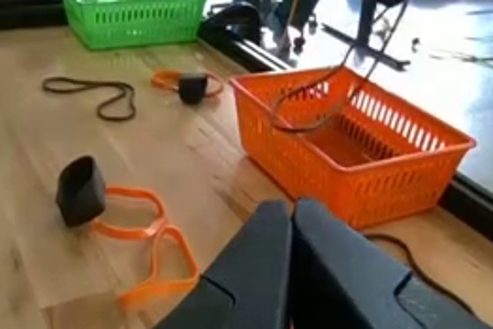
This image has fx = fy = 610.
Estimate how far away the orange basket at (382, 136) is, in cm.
42.6
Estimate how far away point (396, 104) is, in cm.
46.3
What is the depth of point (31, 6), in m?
0.731
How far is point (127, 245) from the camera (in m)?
0.361
